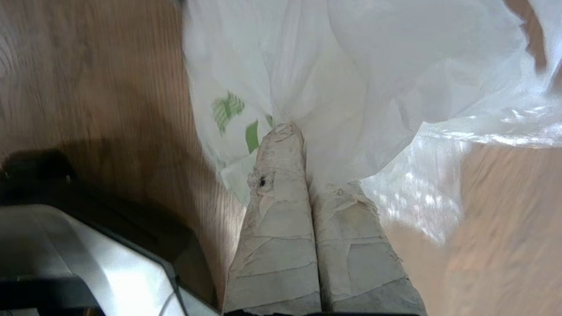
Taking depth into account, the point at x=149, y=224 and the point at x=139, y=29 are 12.3 inches apart.
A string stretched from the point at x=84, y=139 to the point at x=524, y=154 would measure 32.7 inches.
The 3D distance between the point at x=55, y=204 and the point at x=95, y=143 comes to 10.0 inches.
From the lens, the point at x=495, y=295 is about 33.4 inches away.
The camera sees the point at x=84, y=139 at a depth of 25.1 inches.
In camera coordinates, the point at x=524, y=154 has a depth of 29.3 inches.
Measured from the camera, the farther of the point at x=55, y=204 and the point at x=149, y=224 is the point at x=149, y=224.
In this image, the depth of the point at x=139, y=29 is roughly 23.3 inches.
